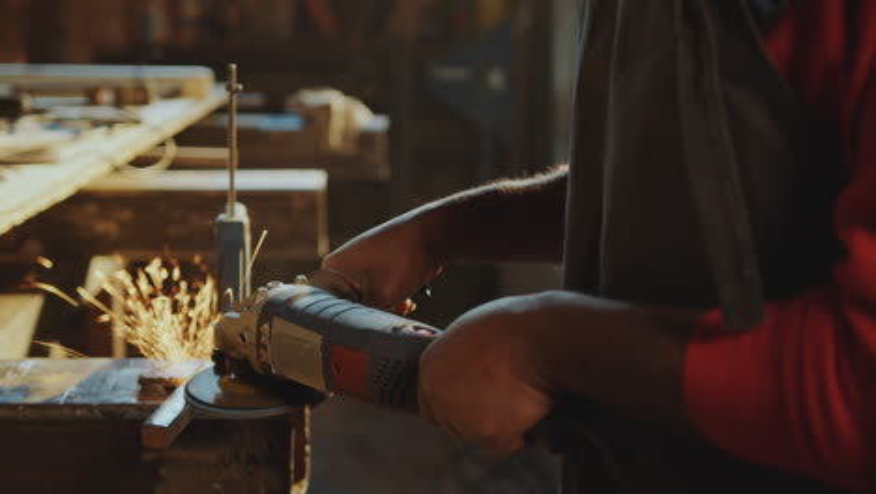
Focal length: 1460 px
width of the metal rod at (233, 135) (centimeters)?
0.8 centimeters.
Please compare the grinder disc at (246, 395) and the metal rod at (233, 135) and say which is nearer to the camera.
The grinder disc.
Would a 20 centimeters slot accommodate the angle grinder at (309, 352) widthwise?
Yes.
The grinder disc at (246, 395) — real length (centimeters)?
11.9 centimeters.
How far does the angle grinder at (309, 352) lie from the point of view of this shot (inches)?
46.3 inches.
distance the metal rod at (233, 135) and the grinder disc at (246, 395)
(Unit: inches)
15.7 inches.
